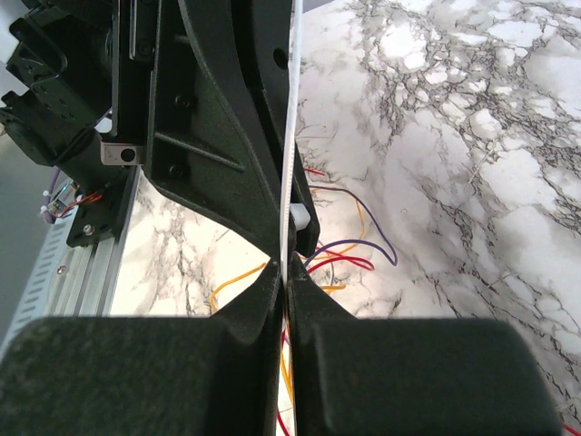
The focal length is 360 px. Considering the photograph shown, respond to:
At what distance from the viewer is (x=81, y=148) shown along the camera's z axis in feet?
1.32

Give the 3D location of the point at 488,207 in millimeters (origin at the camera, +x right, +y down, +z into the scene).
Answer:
(146, -9, 263)

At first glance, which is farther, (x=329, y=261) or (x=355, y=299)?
(x=329, y=261)

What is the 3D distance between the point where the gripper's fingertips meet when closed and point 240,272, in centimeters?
16.0

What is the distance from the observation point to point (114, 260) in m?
0.37

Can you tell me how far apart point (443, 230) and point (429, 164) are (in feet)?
0.23

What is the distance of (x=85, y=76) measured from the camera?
9.16 inches

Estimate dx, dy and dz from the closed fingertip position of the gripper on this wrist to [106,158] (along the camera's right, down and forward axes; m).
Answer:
(-0.075, -0.045, 0.004)

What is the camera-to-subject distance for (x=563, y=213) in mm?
242

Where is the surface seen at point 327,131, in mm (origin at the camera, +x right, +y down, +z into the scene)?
(37, -94, 376)

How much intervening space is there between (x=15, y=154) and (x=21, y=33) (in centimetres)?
51.9

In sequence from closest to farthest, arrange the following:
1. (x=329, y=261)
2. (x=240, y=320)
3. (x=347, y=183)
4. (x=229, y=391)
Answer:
(x=229, y=391), (x=240, y=320), (x=329, y=261), (x=347, y=183)

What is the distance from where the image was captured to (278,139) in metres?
0.13

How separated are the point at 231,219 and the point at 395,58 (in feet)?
1.20

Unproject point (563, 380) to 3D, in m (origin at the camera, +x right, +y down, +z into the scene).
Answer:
(0.145, 0.086, 0.189)

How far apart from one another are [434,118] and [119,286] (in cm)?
34.0

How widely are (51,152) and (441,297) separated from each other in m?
0.41

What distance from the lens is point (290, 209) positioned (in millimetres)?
120

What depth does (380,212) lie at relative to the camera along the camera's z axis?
0.29 metres

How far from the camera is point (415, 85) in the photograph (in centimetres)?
37.4

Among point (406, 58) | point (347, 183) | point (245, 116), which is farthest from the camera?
point (406, 58)

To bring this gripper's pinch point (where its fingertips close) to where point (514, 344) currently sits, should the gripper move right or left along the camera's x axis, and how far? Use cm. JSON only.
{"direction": "right", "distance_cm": 2.6}

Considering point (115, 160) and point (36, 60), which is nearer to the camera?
point (115, 160)

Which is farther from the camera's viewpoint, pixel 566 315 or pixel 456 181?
pixel 456 181

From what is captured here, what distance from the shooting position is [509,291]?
0.735 feet

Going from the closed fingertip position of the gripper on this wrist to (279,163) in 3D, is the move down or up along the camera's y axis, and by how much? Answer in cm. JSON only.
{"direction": "up", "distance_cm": 3.8}

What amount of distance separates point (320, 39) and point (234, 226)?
17.90 inches
